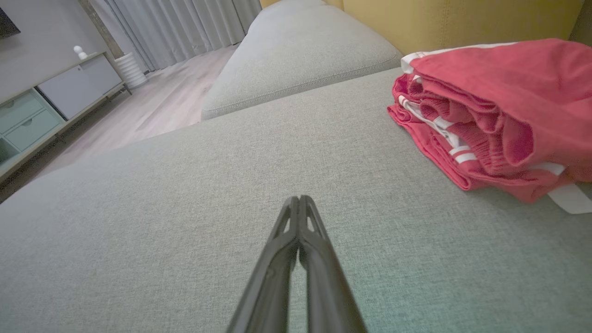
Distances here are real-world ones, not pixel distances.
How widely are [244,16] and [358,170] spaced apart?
12.058 feet

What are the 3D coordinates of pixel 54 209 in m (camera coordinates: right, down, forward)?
(-0.357, 0.036, 0.323)

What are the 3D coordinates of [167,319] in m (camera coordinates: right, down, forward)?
(-0.097, 0.101, 0.168)

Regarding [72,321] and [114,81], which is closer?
[72,321]

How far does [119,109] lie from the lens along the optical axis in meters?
2.248

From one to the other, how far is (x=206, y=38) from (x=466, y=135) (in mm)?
3873

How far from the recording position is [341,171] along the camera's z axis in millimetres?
221

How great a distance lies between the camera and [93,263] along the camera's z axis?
0.726 ft

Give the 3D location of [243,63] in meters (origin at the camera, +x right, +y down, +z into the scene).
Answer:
(-0.167, -0.383, 0.711)

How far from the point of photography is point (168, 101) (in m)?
1.949

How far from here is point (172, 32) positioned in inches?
121.76

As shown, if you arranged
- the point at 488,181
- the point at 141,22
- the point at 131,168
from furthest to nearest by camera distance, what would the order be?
the point at 141,22 > the point at 131,168 > the point at 488,181

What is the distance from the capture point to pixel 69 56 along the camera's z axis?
7.287 ft

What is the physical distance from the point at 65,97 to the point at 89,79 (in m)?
0.355

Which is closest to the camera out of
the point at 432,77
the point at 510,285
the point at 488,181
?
the point at 510,285

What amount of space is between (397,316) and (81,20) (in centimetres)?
383.8

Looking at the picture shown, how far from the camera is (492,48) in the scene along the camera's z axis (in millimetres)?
200

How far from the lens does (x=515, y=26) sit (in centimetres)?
42.1

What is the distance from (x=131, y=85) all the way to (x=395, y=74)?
337.3cm

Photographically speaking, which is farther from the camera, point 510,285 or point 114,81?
point 114,81

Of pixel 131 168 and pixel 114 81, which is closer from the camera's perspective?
pixel 131 168

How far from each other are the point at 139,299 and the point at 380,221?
8.04 inches

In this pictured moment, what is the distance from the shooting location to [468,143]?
18.0 centimetres
